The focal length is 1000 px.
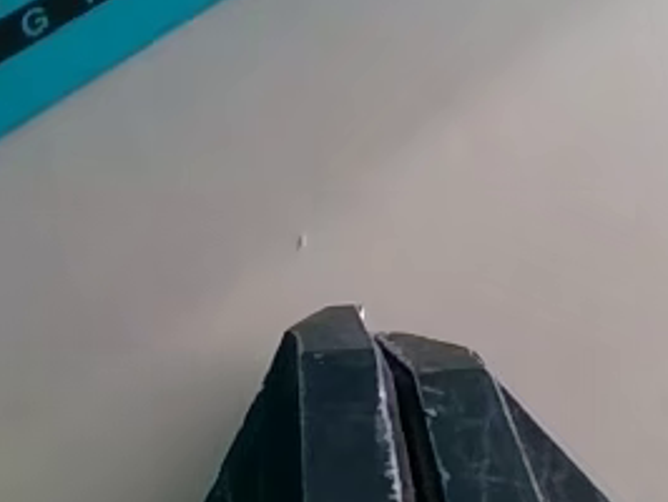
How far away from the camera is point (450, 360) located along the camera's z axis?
0.079 metres

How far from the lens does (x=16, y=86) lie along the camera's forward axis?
0.136 m

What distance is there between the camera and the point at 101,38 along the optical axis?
0.473ft

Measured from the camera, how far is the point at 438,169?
0.142 m

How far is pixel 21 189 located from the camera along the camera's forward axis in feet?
0.450

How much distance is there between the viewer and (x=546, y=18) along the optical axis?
0.166m

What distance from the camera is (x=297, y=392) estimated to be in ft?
0.240

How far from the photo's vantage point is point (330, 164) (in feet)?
0.467

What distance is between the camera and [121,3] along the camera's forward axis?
0.143 metres
